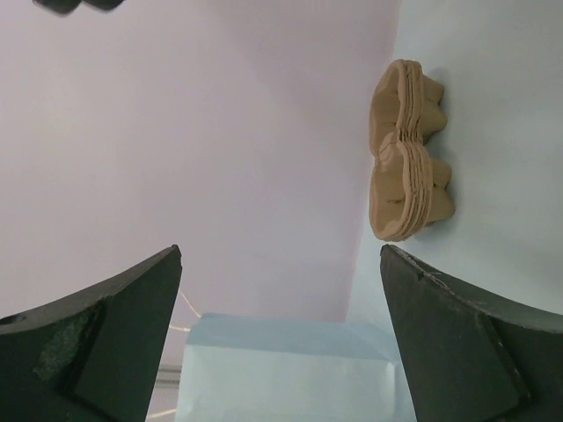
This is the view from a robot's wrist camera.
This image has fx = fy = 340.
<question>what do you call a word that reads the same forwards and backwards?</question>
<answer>a palindrome</answer>
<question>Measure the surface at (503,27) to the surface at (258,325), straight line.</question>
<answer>0.416 meters</answer>
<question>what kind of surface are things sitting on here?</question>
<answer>a plain, pale bluish-grey surface</answer>
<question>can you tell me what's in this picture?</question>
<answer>a gripper's dark fingers are reaching over a pale surface with a tan, double-cupped object and a pale blue boxy object on it.</answer>
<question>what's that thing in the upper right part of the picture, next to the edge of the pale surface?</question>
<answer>it's a tan object with two joined cup shapes and layered rims, like a stack of cardboard-like trays.</answer>
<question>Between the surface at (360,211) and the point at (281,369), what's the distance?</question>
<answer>0.393 meters</answer>
